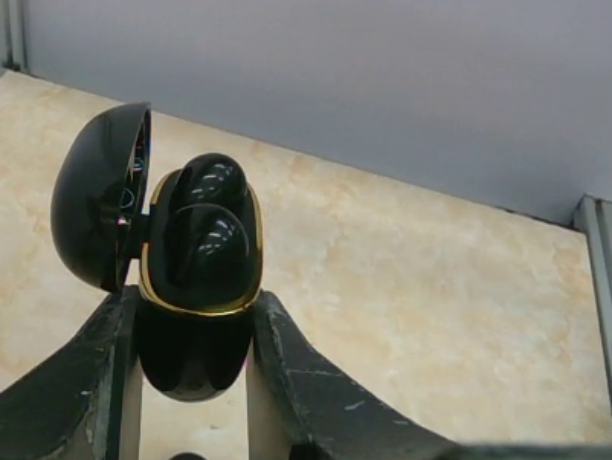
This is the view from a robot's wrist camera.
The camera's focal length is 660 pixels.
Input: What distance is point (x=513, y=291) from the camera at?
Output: 680 millimeters
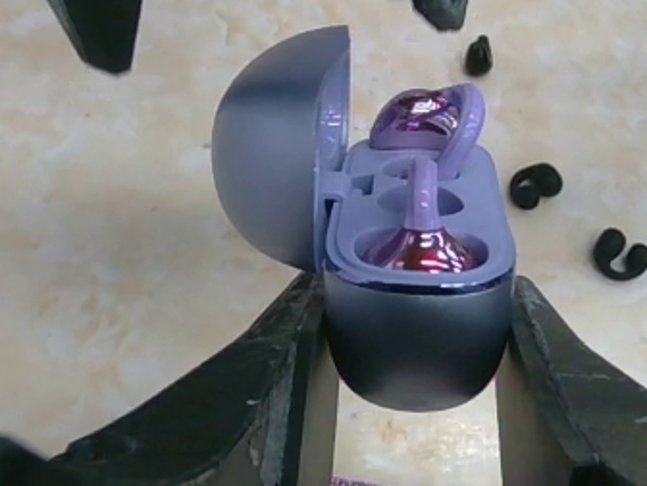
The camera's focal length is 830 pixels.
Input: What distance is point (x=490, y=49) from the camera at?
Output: 455 millimeters
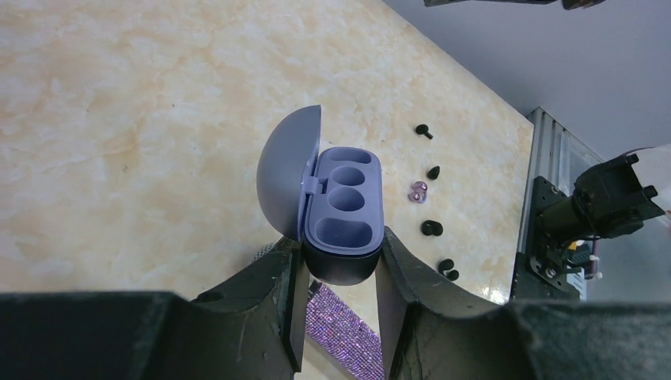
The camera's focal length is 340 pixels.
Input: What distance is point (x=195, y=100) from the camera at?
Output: 370 millimeters
